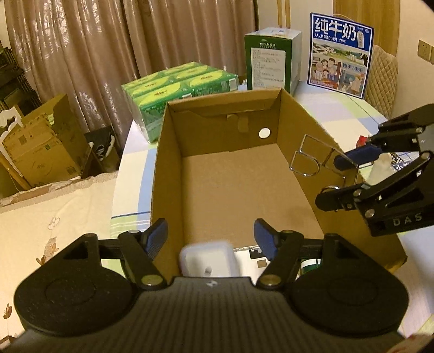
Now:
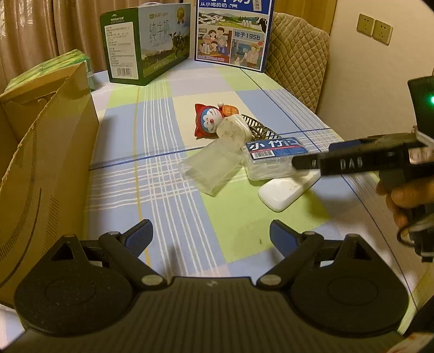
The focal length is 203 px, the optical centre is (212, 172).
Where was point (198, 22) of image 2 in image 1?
[313, 51]
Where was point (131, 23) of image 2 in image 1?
[283, 52]
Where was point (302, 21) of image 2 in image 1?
[380, 49]
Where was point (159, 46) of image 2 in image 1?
[294, 73]
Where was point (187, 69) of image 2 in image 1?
[310, 94]
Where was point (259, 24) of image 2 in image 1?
[362, 58]
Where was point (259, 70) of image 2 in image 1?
[361, 97]
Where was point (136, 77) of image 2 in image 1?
hidden
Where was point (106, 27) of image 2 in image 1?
[252, 49]
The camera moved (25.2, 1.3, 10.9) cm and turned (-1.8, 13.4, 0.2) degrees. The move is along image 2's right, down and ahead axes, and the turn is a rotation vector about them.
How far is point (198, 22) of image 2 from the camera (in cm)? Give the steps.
Same point in image 1: (313, 51)
Lens distortion: too large to triangulate
Depth by eye ≈ 48.8 cm
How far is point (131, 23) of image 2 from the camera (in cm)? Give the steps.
Same point in image 1: (283, 52)
Lens distortion: too large to triangulate
Depth by eye ≈ 32.7 cm
